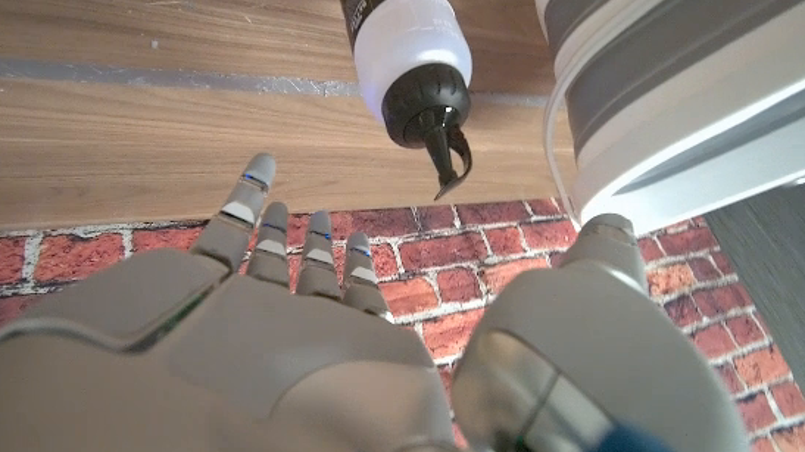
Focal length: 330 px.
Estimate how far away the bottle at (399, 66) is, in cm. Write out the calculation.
True span ≈ 5.6 cm
Endpoints: (358, 76), (469, 50)
Span in pixels = sqrt((469 - 358)^2 + (76 - 50)^2) = 114 px
Depth = focal length * true span / span in pixels = 330 * 5.6 / 114 = 16.2 cm
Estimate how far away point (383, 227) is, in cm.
60.3
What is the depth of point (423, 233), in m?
0.623
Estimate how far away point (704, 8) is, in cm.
19.2
